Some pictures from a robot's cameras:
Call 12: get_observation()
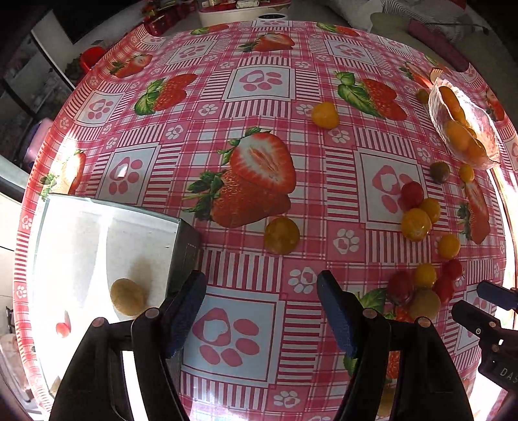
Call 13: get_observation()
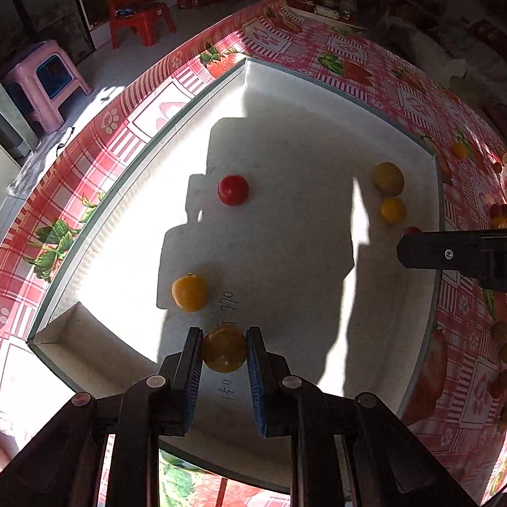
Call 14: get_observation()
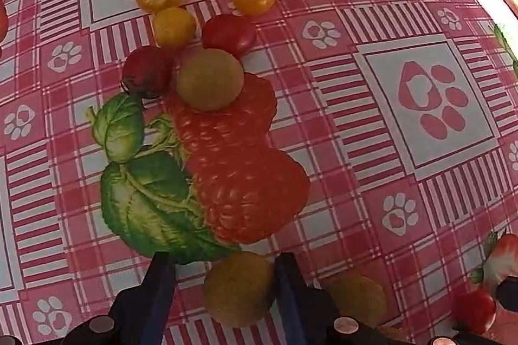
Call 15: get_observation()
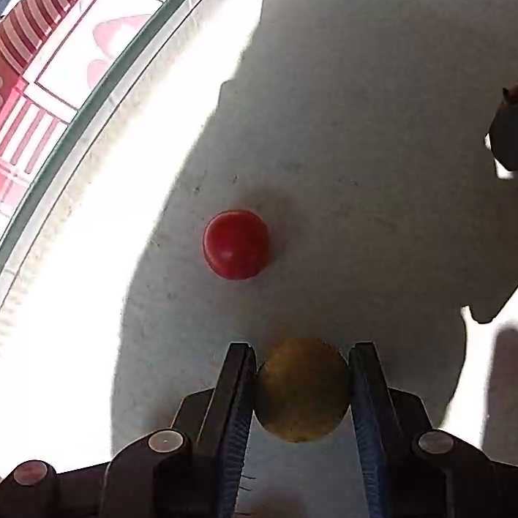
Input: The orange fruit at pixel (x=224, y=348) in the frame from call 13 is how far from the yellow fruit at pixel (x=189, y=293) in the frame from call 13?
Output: About 0.036 meters apart.
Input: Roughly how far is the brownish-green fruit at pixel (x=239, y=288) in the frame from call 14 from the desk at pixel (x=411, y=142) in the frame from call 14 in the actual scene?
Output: Around 0.104 meters, point to point.
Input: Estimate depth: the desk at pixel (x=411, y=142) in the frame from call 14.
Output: Roughly 0.140 meters from the viewpoint.
